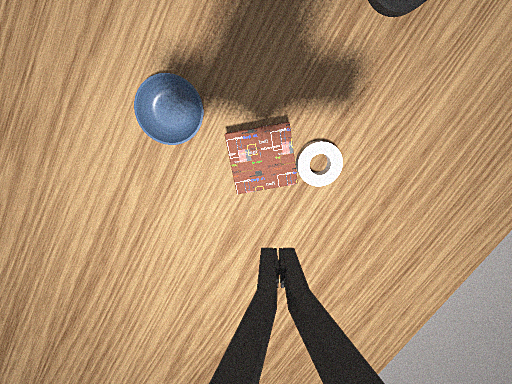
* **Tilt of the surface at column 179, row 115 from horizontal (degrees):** 0 deg
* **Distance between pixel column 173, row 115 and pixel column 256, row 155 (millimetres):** 135 mm
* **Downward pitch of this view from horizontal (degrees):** 73 deg
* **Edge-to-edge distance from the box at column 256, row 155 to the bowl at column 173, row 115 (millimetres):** 35 mm
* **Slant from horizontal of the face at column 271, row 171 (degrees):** 0 deg
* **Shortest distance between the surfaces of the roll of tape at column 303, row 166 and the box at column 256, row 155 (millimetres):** 6 mm
